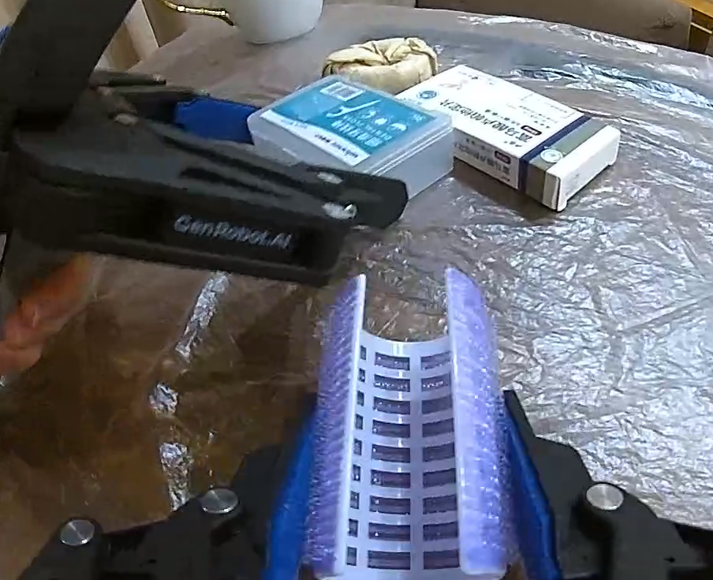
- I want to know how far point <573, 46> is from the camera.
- 27.9 cm
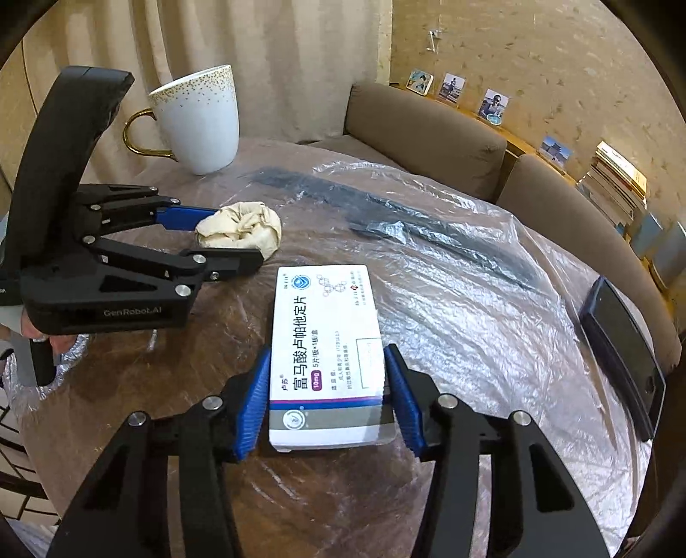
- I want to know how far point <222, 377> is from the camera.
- 12.8 cm
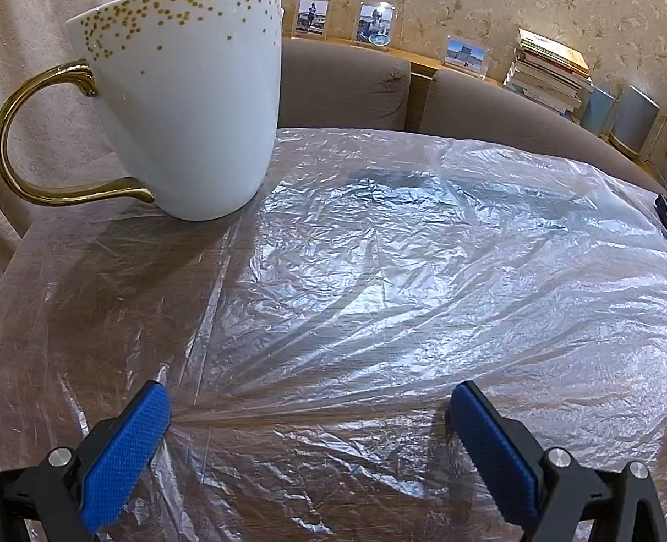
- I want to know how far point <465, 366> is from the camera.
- 12.1 cm
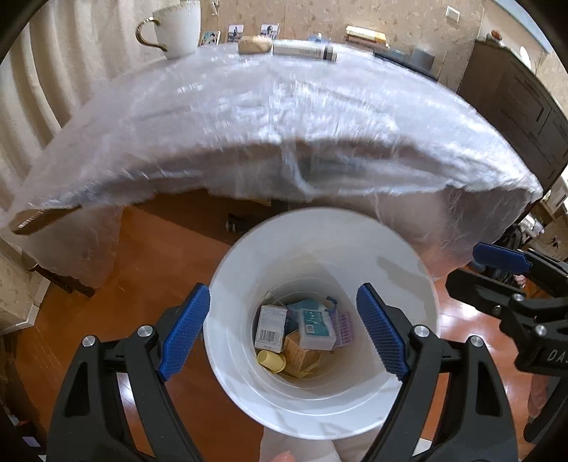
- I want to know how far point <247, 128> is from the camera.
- 11.1 cm
